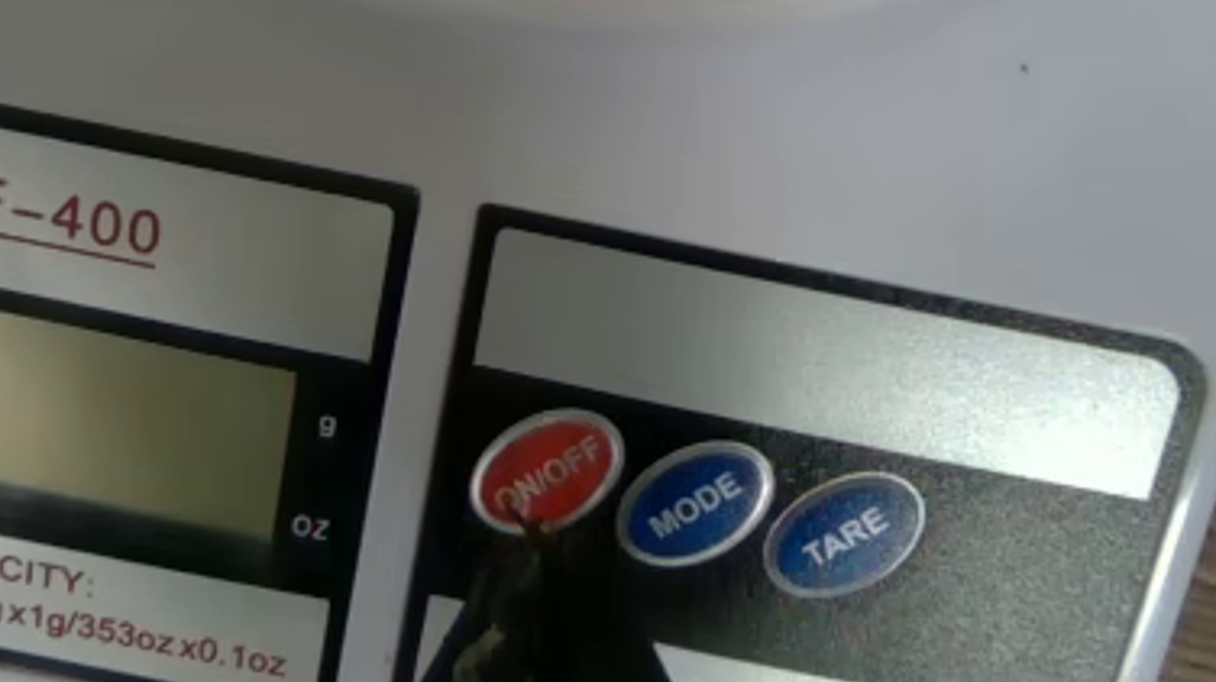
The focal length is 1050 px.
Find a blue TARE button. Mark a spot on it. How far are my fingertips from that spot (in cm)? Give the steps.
Where the fingertips would meet: pixel (559, 596), depth: about 9.5 cm
Blue TARE button: pixel (845, 531), depth: about 9.9 cm
Forward = object depth - fingertip depth = 9.9 - 9.5 = 0.4 cm
Right of the fingertips: about 2.7 cm
Down from the fingertips: about -0.5 cm
Total distance = sqrt(forward^2 + right^2 + down^2) = sqrt(0.4^2 + 2.7^2 + (-0.5)^2) = 2.8 cm
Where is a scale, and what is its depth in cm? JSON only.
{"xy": [205, 276], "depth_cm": 9.8}
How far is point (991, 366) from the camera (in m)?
0.10
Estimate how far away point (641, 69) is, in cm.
9.3
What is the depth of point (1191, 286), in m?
0.10
